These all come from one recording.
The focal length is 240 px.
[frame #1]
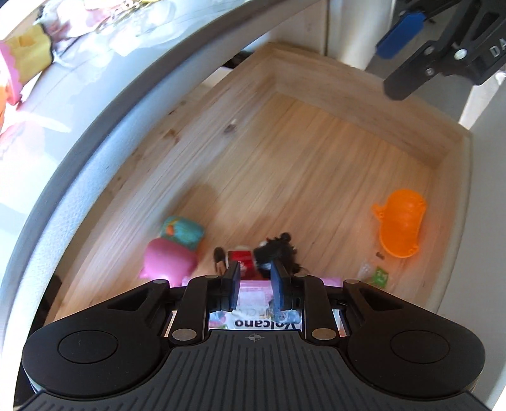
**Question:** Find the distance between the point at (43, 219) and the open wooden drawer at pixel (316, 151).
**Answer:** about 0.235 meters

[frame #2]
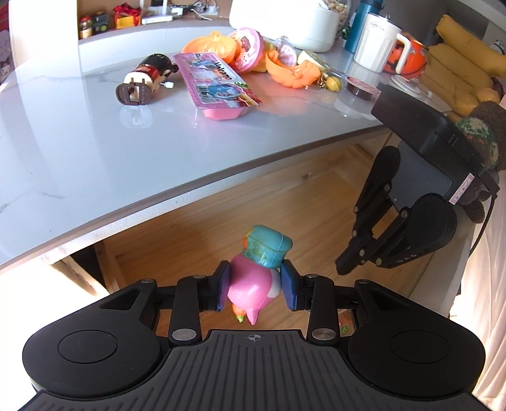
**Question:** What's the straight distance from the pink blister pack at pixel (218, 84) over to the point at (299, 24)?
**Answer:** about 0.334 meters

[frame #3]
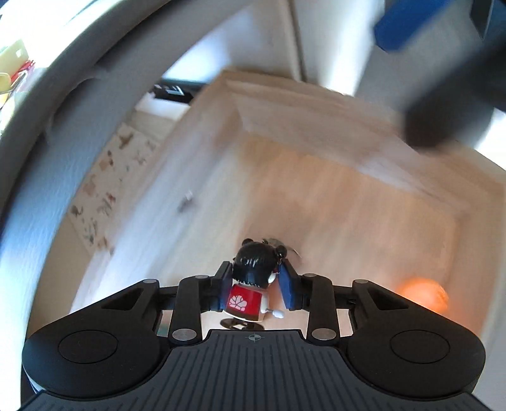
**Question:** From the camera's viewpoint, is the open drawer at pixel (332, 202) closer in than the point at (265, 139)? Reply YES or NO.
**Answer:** YES

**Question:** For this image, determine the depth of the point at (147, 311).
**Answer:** about 0.076 meters

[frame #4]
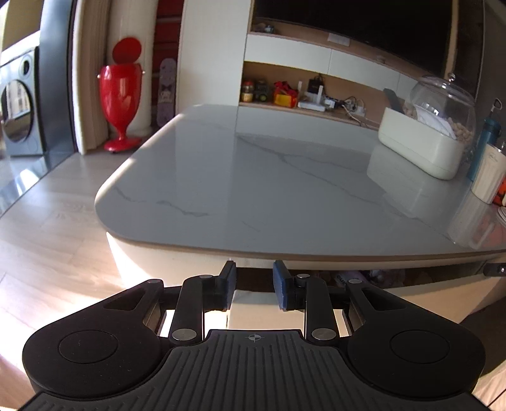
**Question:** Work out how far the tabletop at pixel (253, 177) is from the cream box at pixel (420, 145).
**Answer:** about 0.419 meters

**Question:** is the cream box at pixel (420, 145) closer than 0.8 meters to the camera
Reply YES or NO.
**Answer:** YES

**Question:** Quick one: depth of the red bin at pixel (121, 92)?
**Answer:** about 1.155 meters

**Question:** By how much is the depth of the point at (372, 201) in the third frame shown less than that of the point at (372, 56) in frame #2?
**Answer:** 0.234 meters

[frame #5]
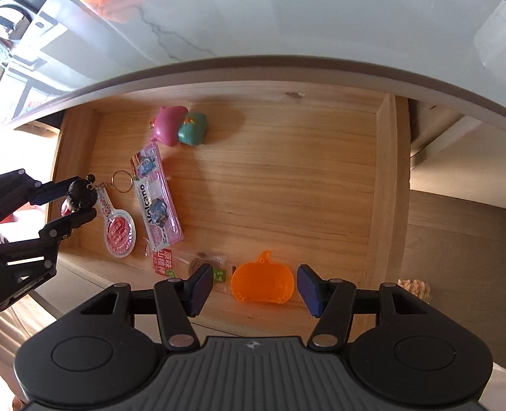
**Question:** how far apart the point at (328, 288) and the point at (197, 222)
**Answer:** about 0.216 meters

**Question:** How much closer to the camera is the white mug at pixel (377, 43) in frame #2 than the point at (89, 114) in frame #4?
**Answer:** 0.912 meters

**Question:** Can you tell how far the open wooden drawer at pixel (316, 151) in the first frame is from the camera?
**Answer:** about 0.237 meters

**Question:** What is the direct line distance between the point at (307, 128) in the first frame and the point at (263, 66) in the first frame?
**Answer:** about 0.086 meters

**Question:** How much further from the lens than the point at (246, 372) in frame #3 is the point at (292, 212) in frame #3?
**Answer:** about 0.115 meters

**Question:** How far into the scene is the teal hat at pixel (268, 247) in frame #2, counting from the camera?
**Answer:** about 0.133 meters

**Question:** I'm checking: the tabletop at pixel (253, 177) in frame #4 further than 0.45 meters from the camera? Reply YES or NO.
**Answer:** NO

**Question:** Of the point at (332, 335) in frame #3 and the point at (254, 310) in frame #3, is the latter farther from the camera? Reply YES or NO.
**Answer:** YES

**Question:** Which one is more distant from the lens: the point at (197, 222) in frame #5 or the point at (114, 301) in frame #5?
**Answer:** the point at (197, 222) in frame #5

